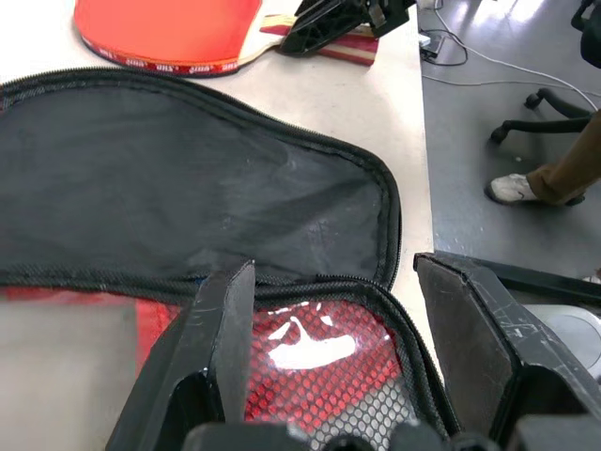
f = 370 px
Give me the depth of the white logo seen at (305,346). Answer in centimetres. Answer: 16 cm.
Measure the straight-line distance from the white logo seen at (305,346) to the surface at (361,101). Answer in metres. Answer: 0.19 m.
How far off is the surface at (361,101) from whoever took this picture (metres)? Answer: 0.28 m.
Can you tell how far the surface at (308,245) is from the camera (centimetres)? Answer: 19 cm.
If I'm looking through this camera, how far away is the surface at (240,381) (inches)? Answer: 3 in.
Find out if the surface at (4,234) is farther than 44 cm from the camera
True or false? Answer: False.
